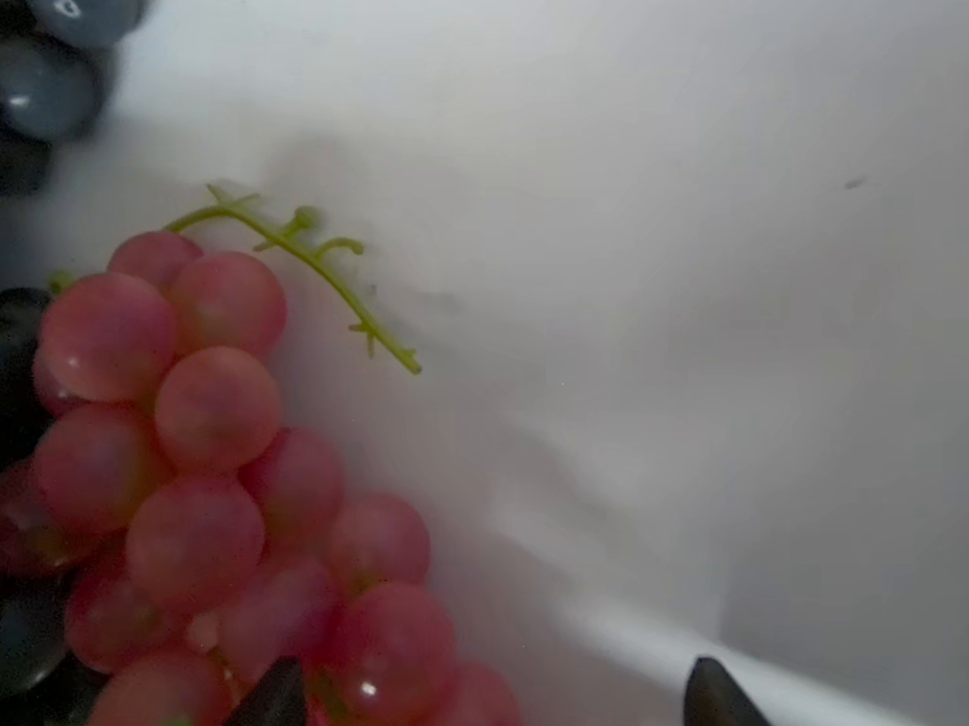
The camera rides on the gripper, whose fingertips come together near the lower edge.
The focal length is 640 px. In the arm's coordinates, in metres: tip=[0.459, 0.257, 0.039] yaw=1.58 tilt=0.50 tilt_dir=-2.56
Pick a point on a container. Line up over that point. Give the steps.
Container: at (855, 125)
Where the gripper would land: (534, 624)
Error right in the picture ≈ 0.050 m
Error up in the picture ≈ 0.080 m
Picture right, in the arm's axes = (cos(yaw), sin(yaw)) = (cos(1.58), sin(1.58)) = (-0.009, 1.000)
Picture up, in the arm's axes = (-sin(yaw), cos(yaw)) = (-1.000, -0.009)
Move = error right · picture right + error up · picture up = 0.050 · (-0.009, 1.000) + 0.080 · (-1.000, -0.009) = (-0.080, 0.049) m
Goal = tip + move = (0.459, 0.257) + (-0.080, 0.049) = (0.379, 0.306) m
Length of the move = √((-0.080)² + 0.049²) = 0.094 m
Lined up to begin with (within 0.02 m)? 0.094 ≥ 0.02, so no
